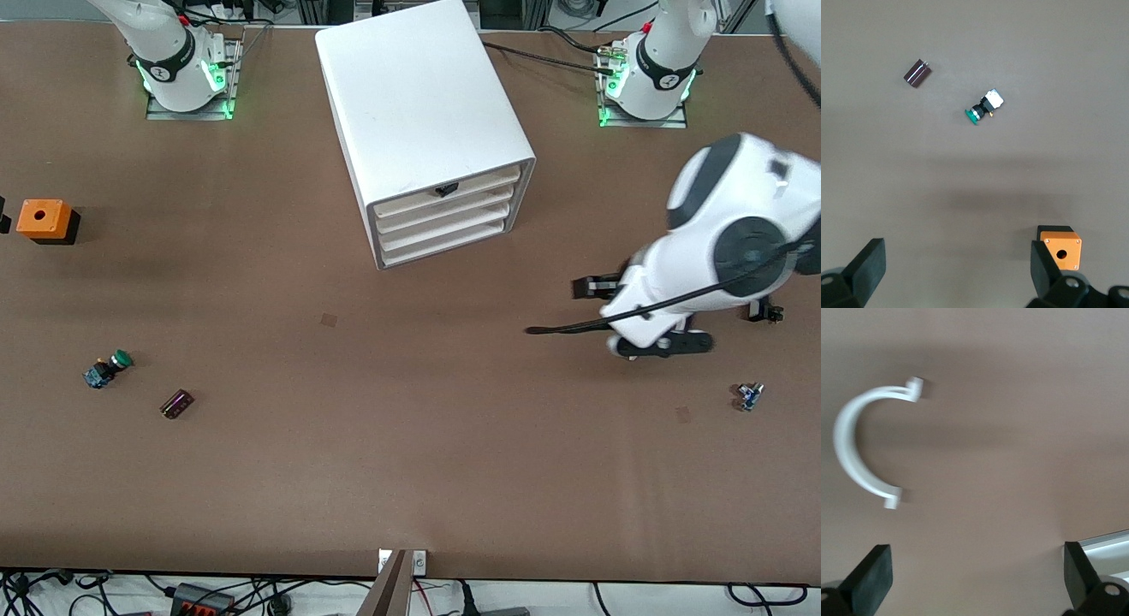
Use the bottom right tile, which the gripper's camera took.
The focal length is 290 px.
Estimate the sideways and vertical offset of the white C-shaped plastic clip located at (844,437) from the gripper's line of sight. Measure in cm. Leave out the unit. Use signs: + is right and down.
(-20.1, -4.3)
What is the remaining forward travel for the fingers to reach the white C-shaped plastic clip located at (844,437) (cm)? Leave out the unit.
23.9
